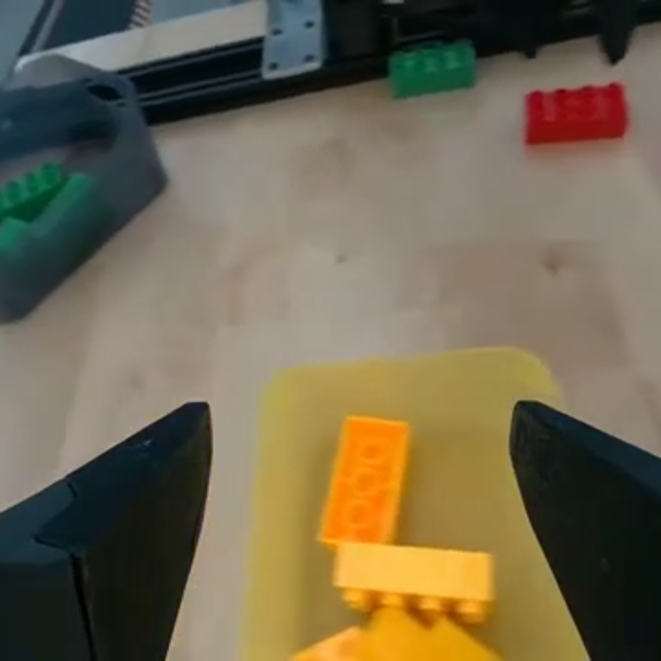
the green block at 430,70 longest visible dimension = 0.063 m
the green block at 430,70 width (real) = 0.037 m
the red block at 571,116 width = 0.033 m
